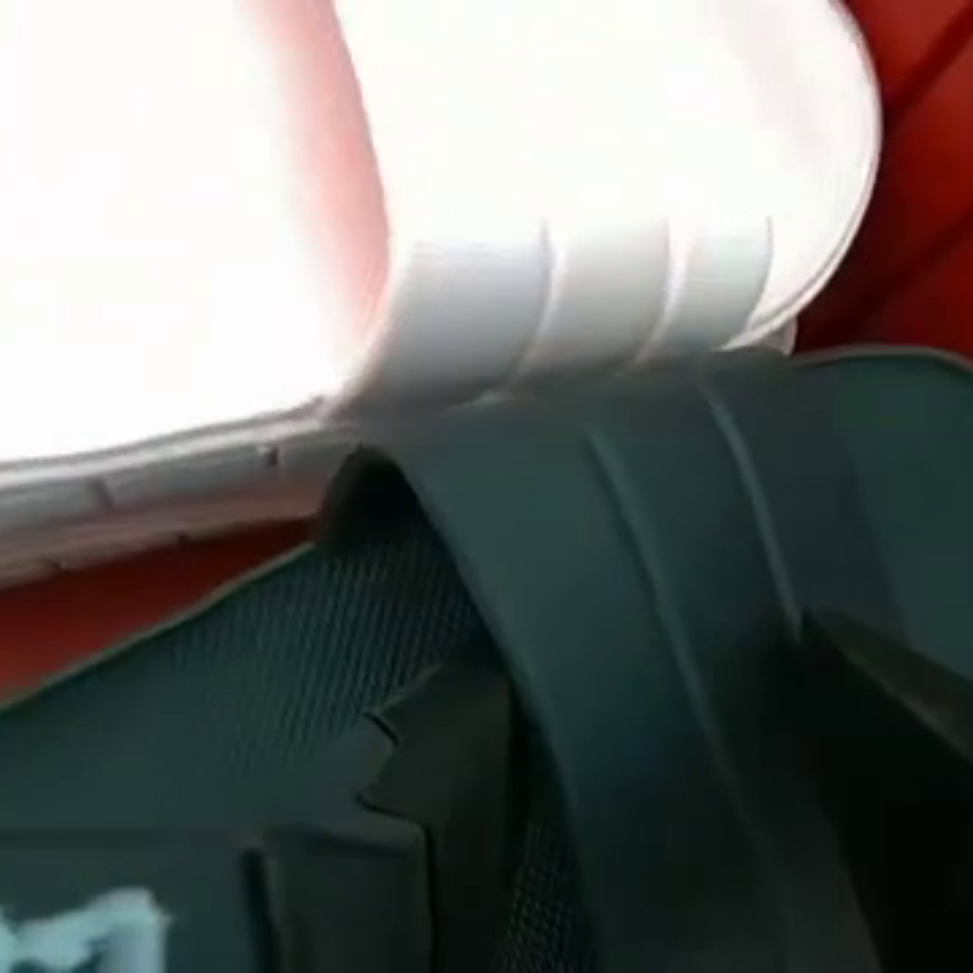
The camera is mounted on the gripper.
What planar nudge makes the fingers point straight at the pink slide seen at (x=258, y=217)? Use meters.
0.060 m to the left / 0.048 m up
